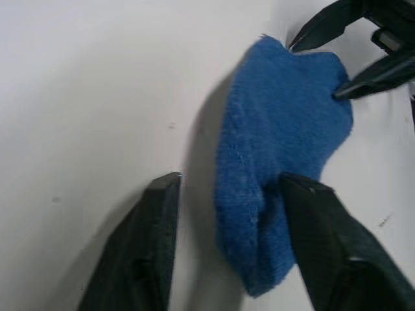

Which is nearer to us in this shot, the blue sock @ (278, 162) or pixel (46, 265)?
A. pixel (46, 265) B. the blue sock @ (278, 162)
A. pixel (46, 265)
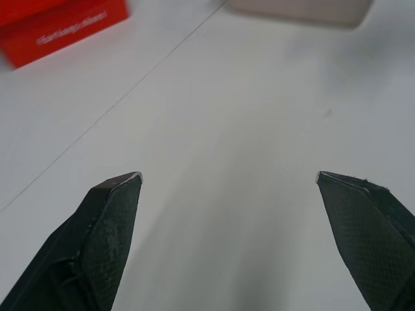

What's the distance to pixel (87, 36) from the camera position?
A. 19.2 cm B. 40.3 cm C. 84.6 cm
B. 40.3 cm
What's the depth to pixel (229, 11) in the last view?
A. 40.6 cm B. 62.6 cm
A. 40.6 cm
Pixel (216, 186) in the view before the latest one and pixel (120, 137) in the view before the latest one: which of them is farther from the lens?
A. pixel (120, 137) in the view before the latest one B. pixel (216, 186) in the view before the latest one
A. pixel (120, 137) in the view before the latest one
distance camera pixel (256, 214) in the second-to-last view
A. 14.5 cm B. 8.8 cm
B. 8.8 cm
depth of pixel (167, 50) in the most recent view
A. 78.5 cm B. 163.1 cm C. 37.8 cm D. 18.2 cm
C. 37.8 cm
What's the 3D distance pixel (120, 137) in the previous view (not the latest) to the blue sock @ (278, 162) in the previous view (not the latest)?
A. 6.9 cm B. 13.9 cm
A. 6.9 cm
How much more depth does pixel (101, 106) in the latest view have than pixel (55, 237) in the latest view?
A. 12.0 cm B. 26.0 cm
B. 26.0 cm
